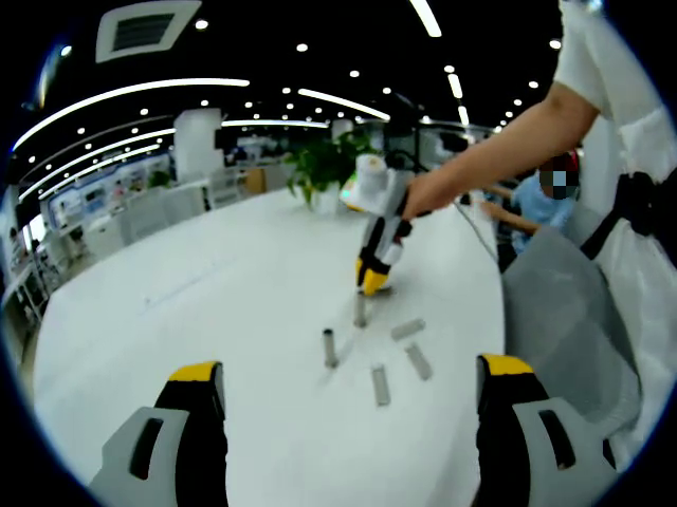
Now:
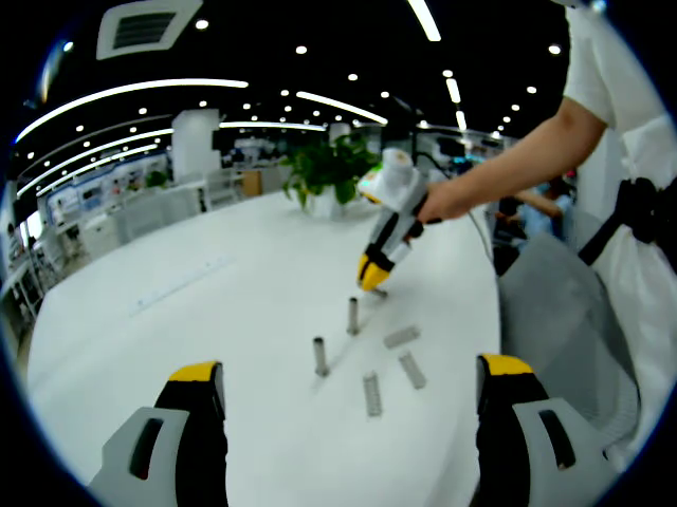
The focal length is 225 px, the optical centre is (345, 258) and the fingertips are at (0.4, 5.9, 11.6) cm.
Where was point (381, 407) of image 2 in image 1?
[388, 397]
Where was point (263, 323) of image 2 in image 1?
[270, 318]
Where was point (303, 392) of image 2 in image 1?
[311, 384]
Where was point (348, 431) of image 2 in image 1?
[355, 423]
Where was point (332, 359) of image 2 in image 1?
[341, 351]
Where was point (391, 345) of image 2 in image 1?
[398, 337]
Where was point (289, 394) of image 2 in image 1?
[297, 387]
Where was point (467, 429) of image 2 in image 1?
[469, 425]
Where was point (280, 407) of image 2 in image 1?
[289, 399]
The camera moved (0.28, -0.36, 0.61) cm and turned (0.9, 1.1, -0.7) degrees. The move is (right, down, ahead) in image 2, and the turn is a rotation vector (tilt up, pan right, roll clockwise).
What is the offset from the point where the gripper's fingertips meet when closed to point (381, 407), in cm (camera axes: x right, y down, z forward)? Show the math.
Same point in image 1: (388, 397)
Lens distortion: too large to triangulate
Depth ~ 19.7 cm
Right of the camera ~ 3.7 cm
Down from the camera ~ 15.6 cm
Offset = (right, down, depth) - fingertips = (3.7, 15.6, 19.7) - (0.4, 5.9, 11.6) = (3.3, 9.7, 8.1) cm
Between the fingers? no
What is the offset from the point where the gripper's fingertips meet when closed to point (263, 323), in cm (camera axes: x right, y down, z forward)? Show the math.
Same point in image 1: (270, 318)
Lens distortion: small
Without the rotation = (270, 318) rotated by (-0.9, -1.1, 0.7) degrees = (264, 321)
Shift in y = 321 - 323 = -2 px, too small to triangulate
Depth ~ 31.1 cm
Right of the camera ~ -12.3 cm
Down from the camera ~ 9.7 cm
Offset = (right, down, depth) - fingertips = (-12.3, 9.7, 31.1) - (0.4, 5.9, 11.6) = (-12.7, 3.8, 19.5) cm
Between the fingers? no
